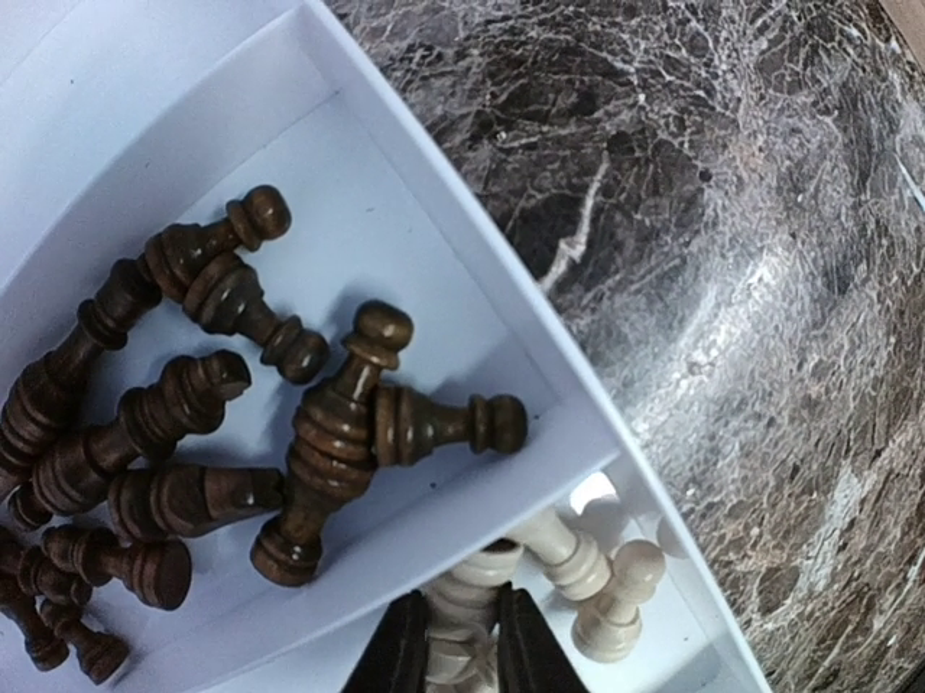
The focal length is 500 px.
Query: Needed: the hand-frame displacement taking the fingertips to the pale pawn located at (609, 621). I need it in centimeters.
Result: 3.1 cm to the right, 0.2 cm down and 0.4 cm back to reach the pale pawn located at (609, 621).
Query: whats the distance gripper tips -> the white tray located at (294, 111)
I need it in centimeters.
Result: Something like 10.6 cm.
